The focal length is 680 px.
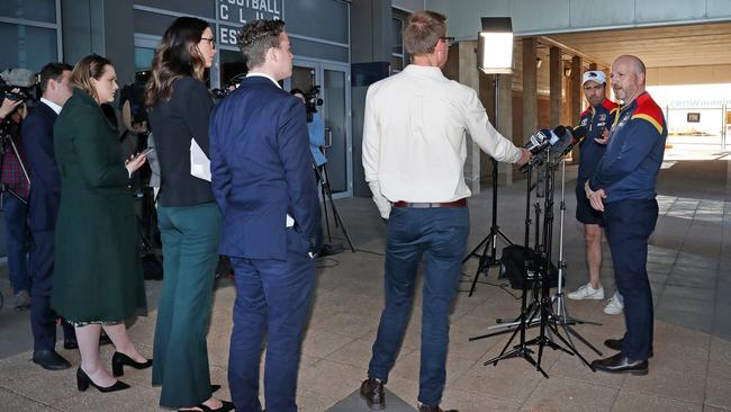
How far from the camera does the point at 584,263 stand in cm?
638

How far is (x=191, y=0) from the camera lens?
28.1 feet

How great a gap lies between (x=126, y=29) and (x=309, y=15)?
4433mm

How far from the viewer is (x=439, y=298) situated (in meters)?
2.86

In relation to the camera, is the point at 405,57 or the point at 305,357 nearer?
the point at 305,357

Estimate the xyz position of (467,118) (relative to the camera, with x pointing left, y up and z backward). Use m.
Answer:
(-0.42, 0.36, -2.82)

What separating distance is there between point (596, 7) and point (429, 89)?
9.78 meters

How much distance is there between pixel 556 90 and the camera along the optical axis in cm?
1964

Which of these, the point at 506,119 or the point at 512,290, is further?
the point at 506,119

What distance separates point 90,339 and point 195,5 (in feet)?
20.7

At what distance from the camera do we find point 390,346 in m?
3.10

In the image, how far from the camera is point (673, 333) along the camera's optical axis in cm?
429

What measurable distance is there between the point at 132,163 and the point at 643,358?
9.16 feet

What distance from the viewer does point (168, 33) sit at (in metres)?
2.85

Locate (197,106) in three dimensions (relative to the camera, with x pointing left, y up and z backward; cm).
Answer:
(69, 41, -279)

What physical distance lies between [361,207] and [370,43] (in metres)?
2.95

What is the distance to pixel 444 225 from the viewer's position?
9.18 feet

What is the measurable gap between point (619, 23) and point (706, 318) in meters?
7.92

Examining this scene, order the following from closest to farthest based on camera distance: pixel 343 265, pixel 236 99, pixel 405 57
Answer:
pixel 236 99, pixel 343 265, pixel 405 57

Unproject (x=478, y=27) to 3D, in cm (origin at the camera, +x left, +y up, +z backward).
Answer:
(-203, 320, -1217)

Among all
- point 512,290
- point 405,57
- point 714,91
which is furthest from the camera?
point 714,91

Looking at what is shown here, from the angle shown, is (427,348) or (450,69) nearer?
(427,348)

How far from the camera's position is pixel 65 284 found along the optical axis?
3.18 m
